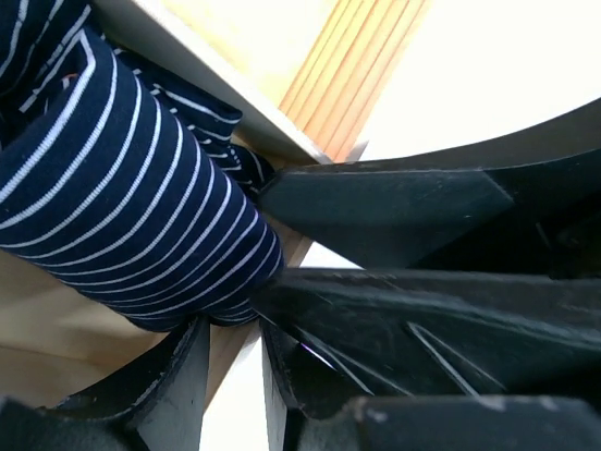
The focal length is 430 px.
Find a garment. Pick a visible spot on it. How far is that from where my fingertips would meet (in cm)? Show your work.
Where the fingertips would meet: at (236, 315), depth ≈ 14.9 cm
Garment: at (52, 146), depth ≈ 7.8 cm
Forward = object depth − fingertip depth = 7.8 − 14.9 = -7.1 cm
Right of the fingertips ≈ -3.1 cm
Down from the fingertips ≈ -3.9 cm
Straight-line distance = √(forward² + right² + down²) = √((-7.1)² + (-3.1)² + (-3.9)²) = 8.7 cm
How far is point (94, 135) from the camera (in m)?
0.081
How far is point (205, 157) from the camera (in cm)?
10.9
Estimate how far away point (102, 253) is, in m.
0.099
